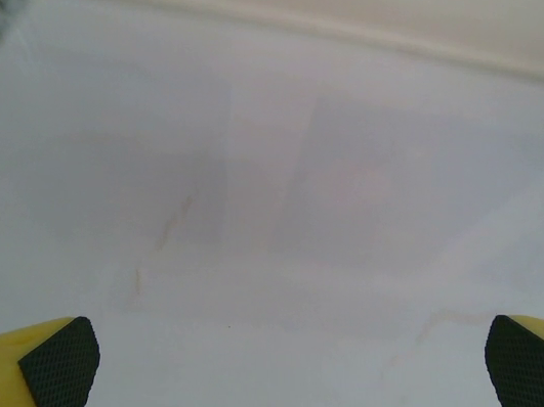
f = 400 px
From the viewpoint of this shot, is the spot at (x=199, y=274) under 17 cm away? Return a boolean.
False
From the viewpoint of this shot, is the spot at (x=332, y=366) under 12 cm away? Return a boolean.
False
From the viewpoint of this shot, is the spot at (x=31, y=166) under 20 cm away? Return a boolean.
False
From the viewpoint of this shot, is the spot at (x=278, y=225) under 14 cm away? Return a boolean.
False
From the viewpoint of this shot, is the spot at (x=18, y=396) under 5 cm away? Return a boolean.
False
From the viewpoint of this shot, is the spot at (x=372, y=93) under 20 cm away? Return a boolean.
False
